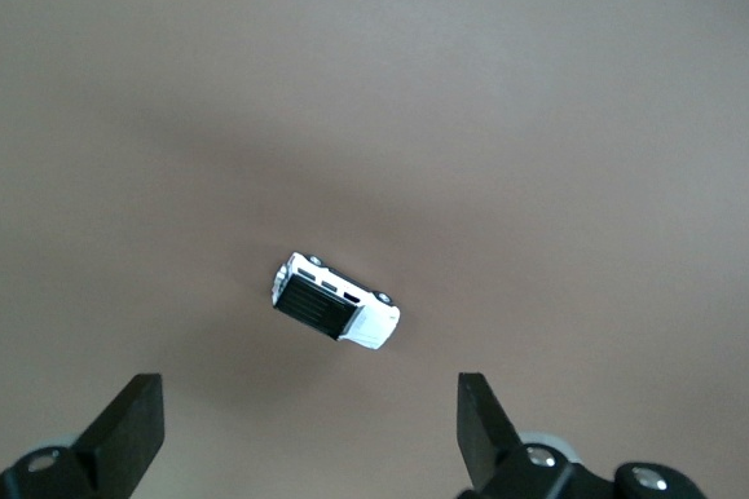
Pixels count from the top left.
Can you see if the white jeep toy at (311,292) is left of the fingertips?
Yes.
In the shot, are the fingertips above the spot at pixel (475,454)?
Yes.
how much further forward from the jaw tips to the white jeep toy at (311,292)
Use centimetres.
30.2cm.
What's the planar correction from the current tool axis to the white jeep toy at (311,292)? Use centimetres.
Left: 2.0cm and down: 5.7cm.
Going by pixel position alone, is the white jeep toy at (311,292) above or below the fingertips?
Above.
